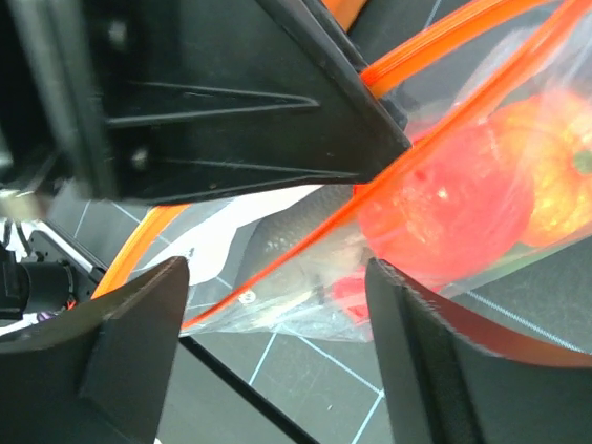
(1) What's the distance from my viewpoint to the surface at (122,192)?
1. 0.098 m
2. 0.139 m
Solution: 1
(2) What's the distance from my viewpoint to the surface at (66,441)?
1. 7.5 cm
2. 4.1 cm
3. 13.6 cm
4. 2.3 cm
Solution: 1
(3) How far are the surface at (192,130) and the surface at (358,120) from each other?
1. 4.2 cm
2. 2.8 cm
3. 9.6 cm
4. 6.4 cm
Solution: 1
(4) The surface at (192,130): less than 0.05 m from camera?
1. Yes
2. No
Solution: 2
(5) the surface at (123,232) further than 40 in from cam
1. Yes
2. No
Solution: 2
